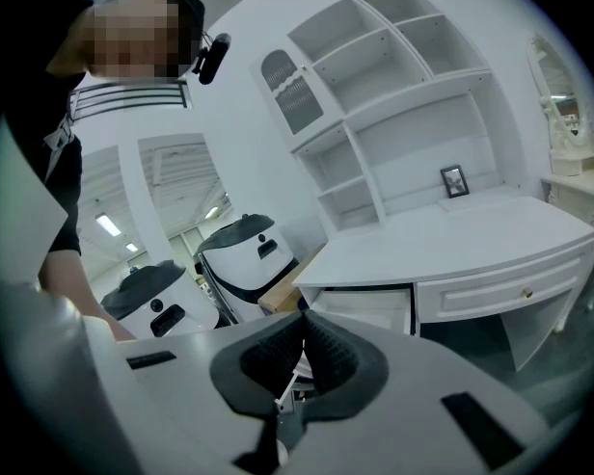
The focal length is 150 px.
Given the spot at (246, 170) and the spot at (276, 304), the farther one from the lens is the spot at (246, 170).
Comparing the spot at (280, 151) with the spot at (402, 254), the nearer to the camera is the spot at (402, 254).
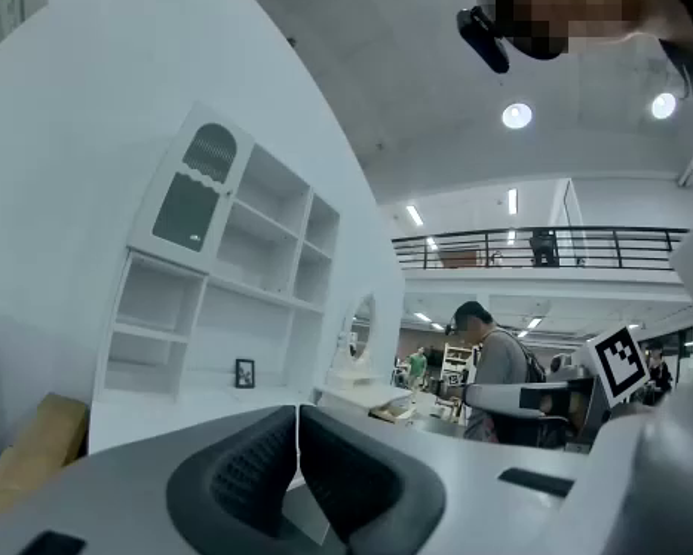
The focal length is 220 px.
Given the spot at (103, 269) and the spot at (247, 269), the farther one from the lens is the spot at (247, 269).
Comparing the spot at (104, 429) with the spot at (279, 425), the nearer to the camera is the spot at (279, 425).
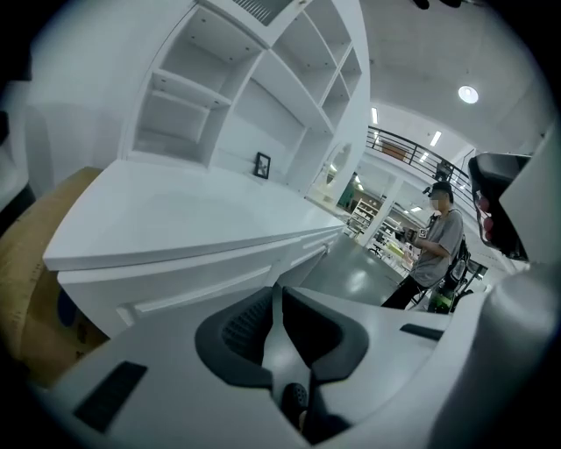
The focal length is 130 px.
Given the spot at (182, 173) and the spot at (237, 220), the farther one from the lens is the spot at (182, 173).
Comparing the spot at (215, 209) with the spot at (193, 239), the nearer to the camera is the spot at (193, 239).
